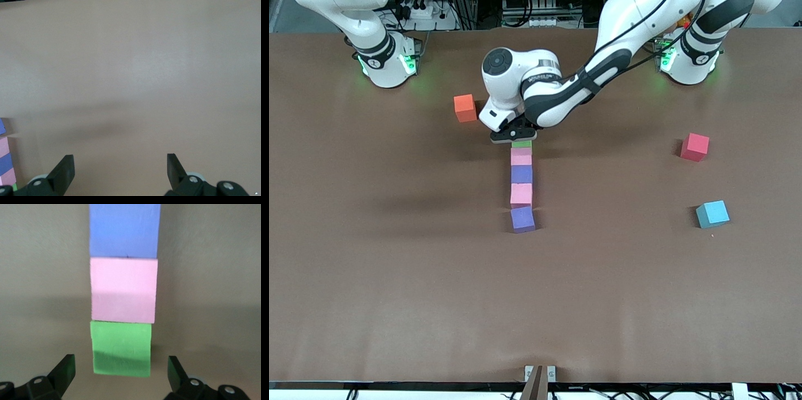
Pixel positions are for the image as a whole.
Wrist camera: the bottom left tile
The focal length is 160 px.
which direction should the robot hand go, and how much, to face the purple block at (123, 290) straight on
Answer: 3 mm right, 76 mm up
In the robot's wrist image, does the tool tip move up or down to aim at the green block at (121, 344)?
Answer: up
